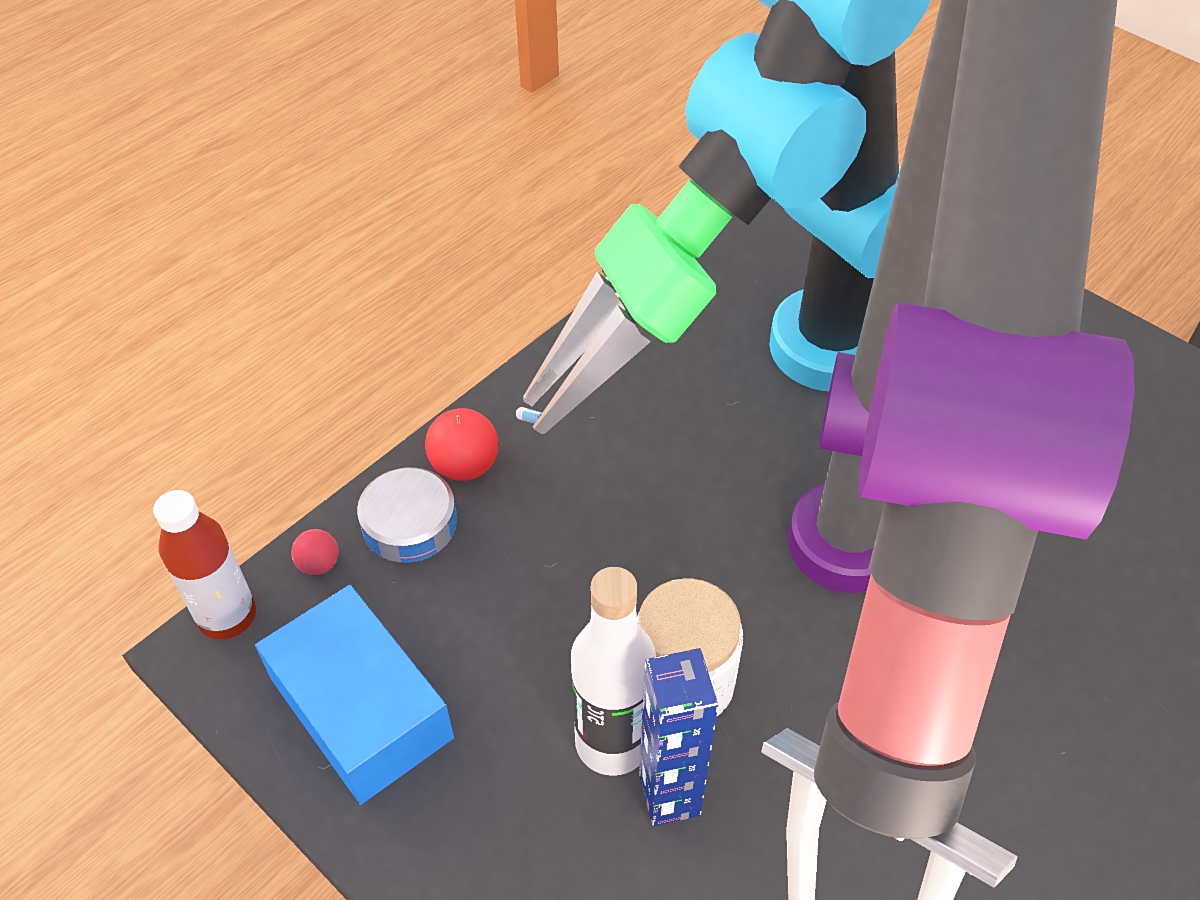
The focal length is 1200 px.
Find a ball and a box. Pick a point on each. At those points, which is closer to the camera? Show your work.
Ball: at (314, 552), depth ≈ 102.7 cm
Box: at (676, 735), depth ≈ 79.4 cm
Comparison: 79.4 < 102.7
Closer: box
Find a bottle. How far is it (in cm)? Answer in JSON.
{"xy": [610, 676], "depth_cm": 82.3}
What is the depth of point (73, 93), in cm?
257.6
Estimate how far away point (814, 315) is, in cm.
114.7
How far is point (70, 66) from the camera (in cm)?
263.7
